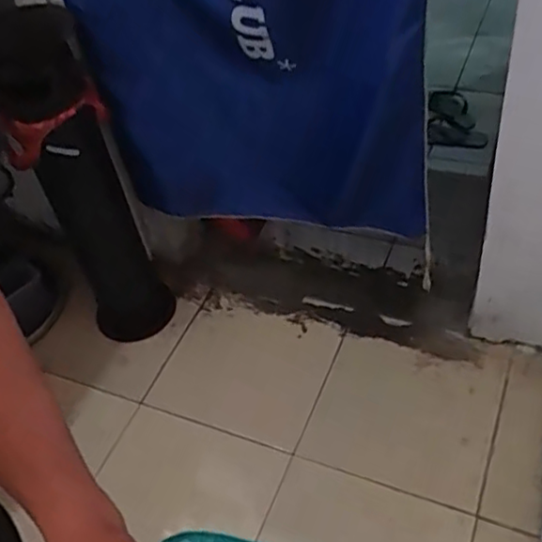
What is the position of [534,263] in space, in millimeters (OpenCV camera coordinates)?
(572, -16, 1385)

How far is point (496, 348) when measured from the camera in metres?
1.515

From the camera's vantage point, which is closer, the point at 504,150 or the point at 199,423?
the point at 504,150

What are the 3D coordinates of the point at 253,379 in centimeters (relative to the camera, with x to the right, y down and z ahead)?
(-4.3, 26.3, 156.1)

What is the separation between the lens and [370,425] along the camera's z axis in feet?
4.775

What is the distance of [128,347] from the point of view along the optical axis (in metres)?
1.641

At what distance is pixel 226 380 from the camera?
5.116 feet

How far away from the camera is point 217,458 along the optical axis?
4.872ft

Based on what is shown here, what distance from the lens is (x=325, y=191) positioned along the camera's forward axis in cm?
145.0

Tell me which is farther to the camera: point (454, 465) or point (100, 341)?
point (100, 341)

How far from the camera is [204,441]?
4.901ft

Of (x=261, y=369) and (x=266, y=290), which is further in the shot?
(x=266, y=290)

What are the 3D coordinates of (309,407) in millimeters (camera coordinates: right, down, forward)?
(89, 315, 1494)

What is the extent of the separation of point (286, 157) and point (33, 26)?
562 millimetres

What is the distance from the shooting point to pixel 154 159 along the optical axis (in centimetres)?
148.7

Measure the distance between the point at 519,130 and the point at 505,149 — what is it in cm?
7.1

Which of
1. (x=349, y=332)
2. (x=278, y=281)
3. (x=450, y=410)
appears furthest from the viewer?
(x=278, y=281)

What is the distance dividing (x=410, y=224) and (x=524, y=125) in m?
0.315

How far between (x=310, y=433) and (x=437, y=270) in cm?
52.8

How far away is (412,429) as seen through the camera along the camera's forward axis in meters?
1.435

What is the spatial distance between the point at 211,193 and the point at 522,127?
691mm

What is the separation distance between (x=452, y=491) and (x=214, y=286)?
0.782 meters

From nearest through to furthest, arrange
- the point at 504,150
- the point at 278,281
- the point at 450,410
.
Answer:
the point at 504,150 → the point at 450,410 → the point at 278,281
